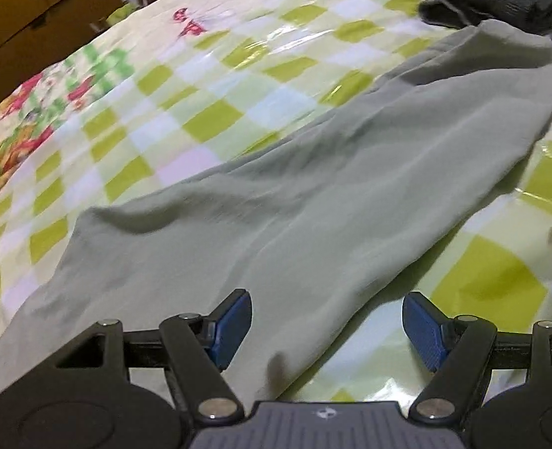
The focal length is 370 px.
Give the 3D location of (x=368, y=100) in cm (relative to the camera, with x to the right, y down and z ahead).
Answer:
(7.8, -10.8, 30.2)

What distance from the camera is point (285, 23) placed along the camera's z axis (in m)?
0.494

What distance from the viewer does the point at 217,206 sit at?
11.05 inches

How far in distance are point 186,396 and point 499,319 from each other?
160 mm

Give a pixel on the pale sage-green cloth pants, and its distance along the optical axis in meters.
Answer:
(323, 174), 0.272 meters

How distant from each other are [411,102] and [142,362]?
269mm

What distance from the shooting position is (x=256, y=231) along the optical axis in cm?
26.1

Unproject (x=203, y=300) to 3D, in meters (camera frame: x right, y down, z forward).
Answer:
(-0.048, 0.049, 0.236)

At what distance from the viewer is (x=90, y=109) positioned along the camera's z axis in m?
0.549

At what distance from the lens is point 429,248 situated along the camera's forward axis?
19.9cm

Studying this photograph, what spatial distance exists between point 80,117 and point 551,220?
2.101ft

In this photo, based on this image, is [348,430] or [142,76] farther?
[142,76]

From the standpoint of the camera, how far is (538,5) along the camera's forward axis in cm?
30.5

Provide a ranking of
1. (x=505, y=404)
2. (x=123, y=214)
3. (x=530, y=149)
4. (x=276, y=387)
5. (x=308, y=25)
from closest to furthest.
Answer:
1. (x=505, y=404)
2. (x=276, y=387)
3. (x=530, y=149)
4. (x=123, y=214)
5. (x=308, y=25)

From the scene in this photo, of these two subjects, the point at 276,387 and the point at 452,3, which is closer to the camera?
the point at 276,387

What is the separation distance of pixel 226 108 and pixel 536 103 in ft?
1.022

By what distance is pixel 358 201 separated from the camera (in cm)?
23.8

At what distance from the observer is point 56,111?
2.206 feet
